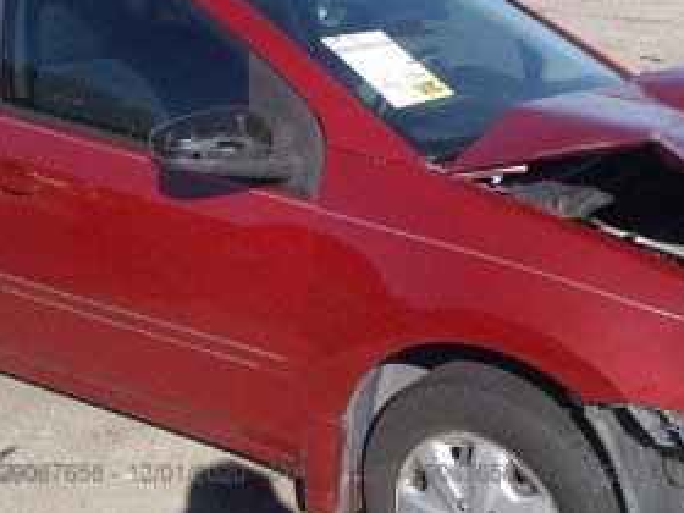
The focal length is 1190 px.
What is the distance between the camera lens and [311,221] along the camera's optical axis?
2.99 m

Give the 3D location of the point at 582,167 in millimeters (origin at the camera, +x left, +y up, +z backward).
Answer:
(-656, 244, -3234)

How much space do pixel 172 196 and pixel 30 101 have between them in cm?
65

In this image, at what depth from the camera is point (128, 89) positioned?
334 cm

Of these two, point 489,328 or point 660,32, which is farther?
point 660,32

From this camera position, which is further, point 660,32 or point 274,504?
point 660,32

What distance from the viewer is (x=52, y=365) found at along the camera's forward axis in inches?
144

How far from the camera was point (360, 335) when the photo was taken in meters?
2.96

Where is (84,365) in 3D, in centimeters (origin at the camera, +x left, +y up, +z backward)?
(76, -32, -356)

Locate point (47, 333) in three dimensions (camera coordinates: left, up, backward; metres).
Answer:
(0.88, -0.23, -3.59)

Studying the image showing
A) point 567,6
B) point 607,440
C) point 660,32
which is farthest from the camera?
point 567,6

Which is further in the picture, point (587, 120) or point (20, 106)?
point (20, 106)

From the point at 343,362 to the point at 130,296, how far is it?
2.30ft

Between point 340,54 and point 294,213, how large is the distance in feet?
1.61

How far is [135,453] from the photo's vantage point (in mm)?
3944

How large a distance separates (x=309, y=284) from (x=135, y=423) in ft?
4.55

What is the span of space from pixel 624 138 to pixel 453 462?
2.92 ft

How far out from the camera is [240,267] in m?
3.10

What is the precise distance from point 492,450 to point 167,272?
1012 millimetres

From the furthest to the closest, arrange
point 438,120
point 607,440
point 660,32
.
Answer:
point 660,32
point 438,120
point 607,440

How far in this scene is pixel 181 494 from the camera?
369 centimetres

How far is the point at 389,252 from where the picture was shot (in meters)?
2.88

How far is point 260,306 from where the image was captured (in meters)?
3.11
